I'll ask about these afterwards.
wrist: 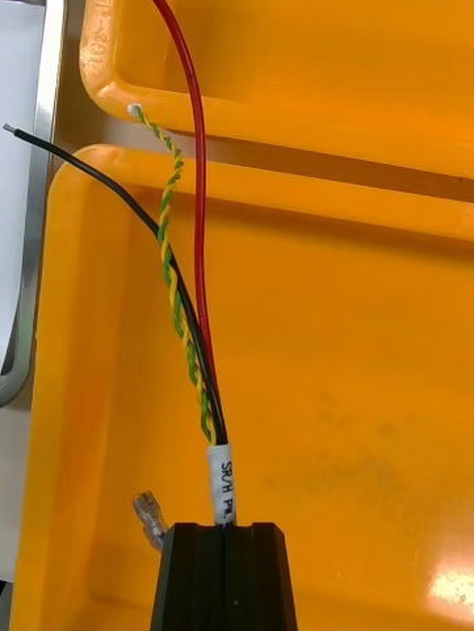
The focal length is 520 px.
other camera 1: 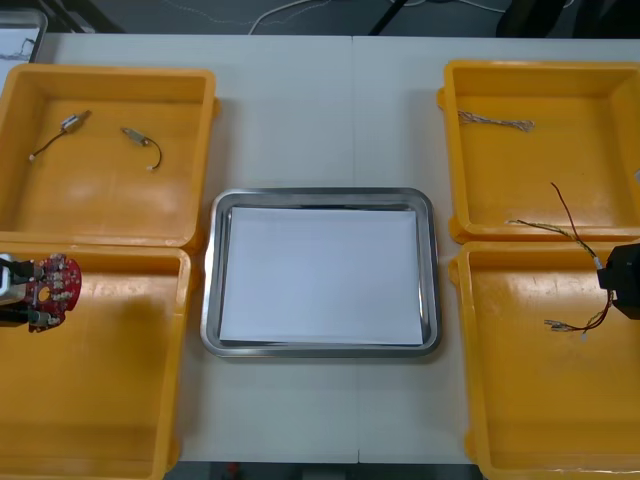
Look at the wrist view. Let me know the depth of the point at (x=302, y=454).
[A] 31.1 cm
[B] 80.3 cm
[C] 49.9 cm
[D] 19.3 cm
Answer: [A]
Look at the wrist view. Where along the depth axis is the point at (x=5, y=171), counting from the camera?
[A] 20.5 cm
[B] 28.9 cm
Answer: [B]
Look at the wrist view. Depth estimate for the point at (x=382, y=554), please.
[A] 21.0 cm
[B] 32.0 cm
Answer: [B]
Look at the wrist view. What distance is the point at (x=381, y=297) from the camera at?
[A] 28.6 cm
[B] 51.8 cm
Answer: [A]
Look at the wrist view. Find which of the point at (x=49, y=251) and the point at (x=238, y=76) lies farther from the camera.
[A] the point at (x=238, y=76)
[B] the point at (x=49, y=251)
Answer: [A]
